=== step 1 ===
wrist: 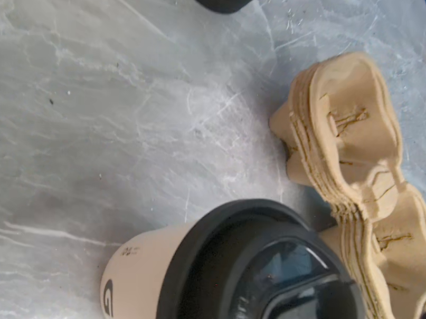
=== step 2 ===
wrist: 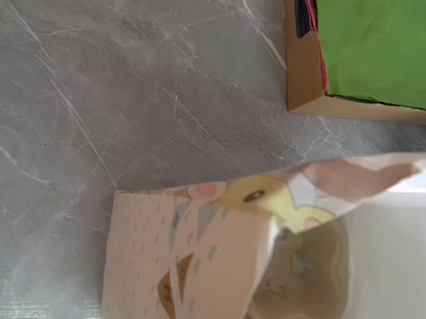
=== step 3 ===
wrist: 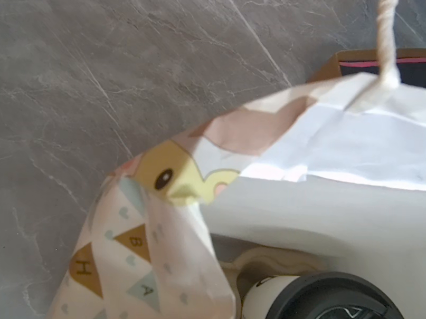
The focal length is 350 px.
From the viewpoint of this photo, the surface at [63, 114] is 328 mm away.
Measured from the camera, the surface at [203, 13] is 422 mm away.
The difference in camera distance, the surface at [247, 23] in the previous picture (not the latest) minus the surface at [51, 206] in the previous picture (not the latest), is 89 mm.
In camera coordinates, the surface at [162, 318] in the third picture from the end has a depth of 119 mm.
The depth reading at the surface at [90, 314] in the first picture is 205 mm.
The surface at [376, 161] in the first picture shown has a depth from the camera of 319 mm.
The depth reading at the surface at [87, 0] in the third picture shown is 376 mm.
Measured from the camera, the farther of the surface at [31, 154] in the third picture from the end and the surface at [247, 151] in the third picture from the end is the surface at [247, 151] in the third picture from the end.
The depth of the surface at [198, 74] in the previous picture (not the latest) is 354 mm.
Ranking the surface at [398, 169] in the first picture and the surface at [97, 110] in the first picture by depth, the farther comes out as the surface at [398, 169] in the first picture.
